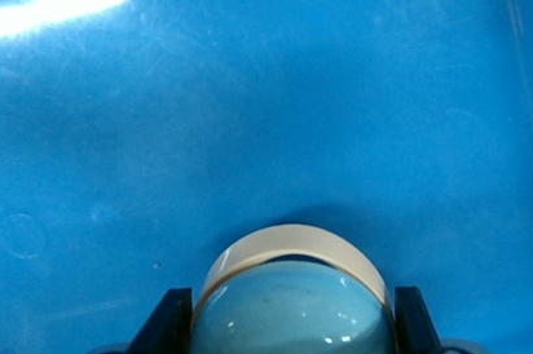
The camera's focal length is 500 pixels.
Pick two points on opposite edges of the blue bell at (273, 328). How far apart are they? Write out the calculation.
True span ≈ 5.4 cm
Edges: (192, 328), (393, 328)
Span in the image = 393 - 192 = 201 px
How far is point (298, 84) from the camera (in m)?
0.15
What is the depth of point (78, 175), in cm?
16.3
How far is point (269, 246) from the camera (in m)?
0.14
